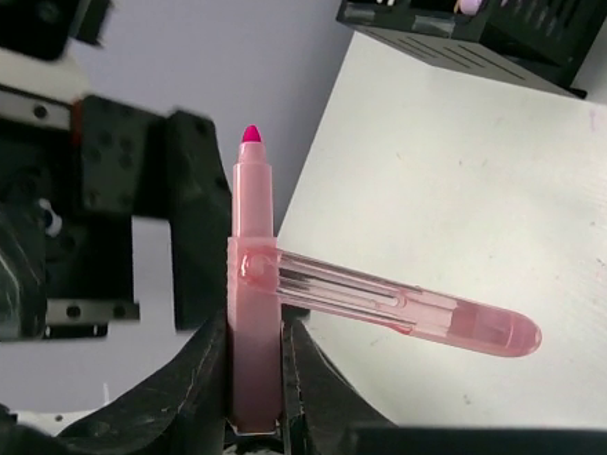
Estimate the camera's range to the surface at (455, 170). Answer: ~53.2 centimeters
Estimate the camera's range to the surface at (151, 426). Answer: ~7.4 centimeters
Estimate the camera's range to the surface at (402, 18). Answer: ~43.6 centimeters
Estimate the camera's range to the surface at (518, 374). Answer: ~43.5 centimeters
Estimate the camera's range to the surface at (152, 51). Answer: ~65.9 centimeters
Estimate the camera's range to the surface at (10, 406). Answer: ~75.0 centimeters
What is the depth value of the surface at (493, 246)? Answer: ~48.0 centimeters
